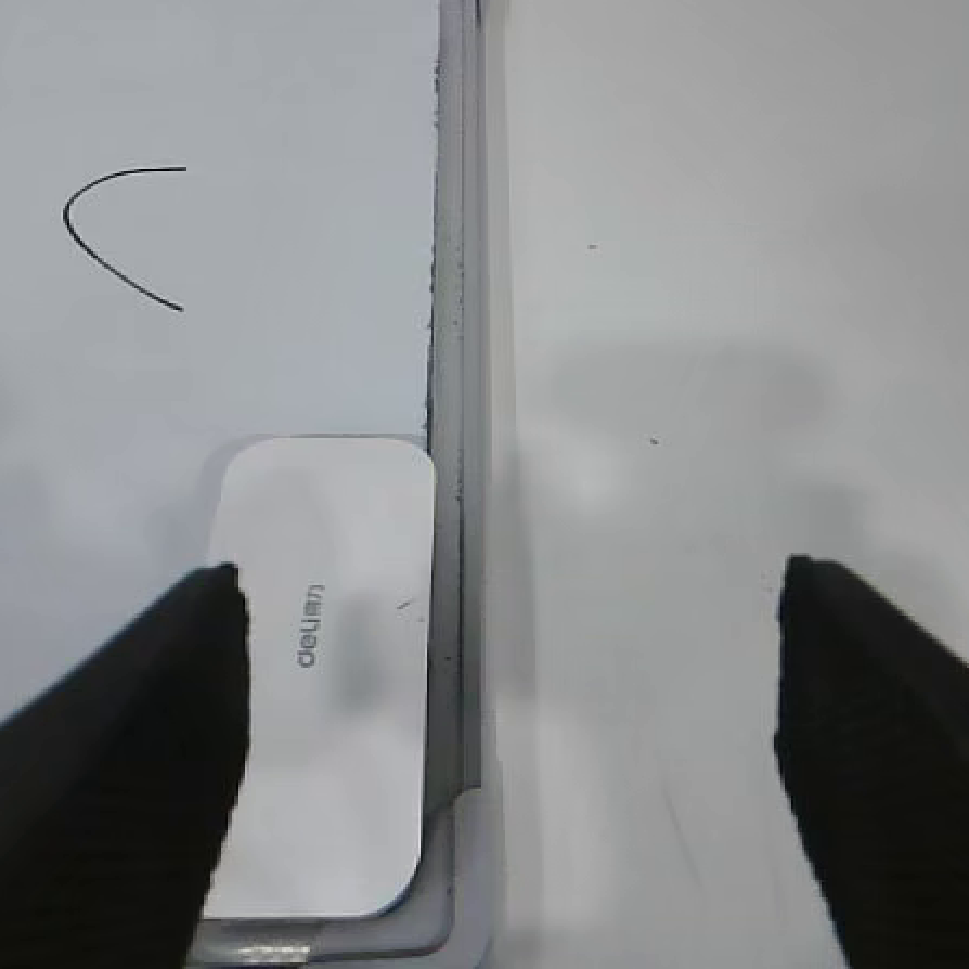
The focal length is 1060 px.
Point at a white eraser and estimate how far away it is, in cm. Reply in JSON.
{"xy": [332, 655], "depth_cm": 30.0}
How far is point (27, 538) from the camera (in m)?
0.340
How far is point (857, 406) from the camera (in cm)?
39.6
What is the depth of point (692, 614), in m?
0.346
